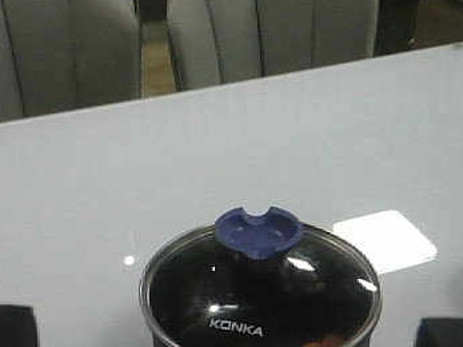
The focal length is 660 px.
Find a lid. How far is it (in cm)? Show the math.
Position in the image: (266, 291)
Endpoints: (140, 294), (377, 285)
Apparent size = √((377 - 140)² + (294 - 285)²) = 237 px
Actual size ≈ 16.4 cm
Distance from the camera = focal length · actual size / apparent size = 660 · 16.4 / 237 = 45.7 cm
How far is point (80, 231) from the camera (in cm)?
68.2
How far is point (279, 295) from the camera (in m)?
0.434
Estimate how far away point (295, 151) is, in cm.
81.6
